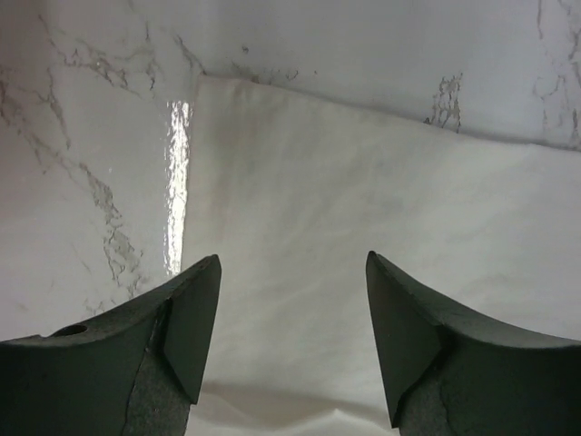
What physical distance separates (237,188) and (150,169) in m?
0.047

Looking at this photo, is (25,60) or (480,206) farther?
(480,206)

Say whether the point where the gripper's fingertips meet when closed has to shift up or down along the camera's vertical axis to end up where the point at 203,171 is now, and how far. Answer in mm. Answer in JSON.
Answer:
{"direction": "up", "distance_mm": 45}

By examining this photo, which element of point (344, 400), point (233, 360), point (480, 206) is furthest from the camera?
point (344, 400)

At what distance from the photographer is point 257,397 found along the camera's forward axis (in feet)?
0.874

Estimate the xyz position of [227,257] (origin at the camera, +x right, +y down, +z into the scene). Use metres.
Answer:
(-0.041, 0.023, 0.217)

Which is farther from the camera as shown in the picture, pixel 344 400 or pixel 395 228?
pixel 344 400

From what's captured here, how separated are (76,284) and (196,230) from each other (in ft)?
0.267

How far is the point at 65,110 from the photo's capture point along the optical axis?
0.571ft

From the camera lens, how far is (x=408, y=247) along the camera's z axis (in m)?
0.229

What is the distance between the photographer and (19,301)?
0.213 metres

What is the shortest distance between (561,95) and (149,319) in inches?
9.38

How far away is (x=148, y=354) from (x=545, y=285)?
0.278 meters

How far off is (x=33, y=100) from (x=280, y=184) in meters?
0.129

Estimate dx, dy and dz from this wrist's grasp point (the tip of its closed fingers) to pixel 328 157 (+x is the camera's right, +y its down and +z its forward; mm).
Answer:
(20, -53, 50)

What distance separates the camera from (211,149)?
190 mm

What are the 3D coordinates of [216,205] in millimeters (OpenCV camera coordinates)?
(-45, -8, 203)

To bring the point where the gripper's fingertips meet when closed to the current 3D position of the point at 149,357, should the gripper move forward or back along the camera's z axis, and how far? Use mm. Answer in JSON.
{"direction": "back", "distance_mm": 71}

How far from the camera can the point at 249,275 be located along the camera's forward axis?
22.3cm

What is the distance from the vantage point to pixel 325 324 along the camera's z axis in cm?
24.6

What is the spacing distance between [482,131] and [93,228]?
0.749 feet

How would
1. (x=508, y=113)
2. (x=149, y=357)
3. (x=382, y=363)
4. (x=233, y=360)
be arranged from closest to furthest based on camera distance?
(x=149, y=357) < (x=382, y=363) < (x=508, y=113) < (x=233, y=360)

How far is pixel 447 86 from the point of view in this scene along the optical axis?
191 mm

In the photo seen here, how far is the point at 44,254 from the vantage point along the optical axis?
0.203 m

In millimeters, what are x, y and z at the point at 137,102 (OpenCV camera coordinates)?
(-79, -59, 177)

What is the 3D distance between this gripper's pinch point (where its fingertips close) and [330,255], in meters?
0.079

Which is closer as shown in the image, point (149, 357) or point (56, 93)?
point (149, 357)
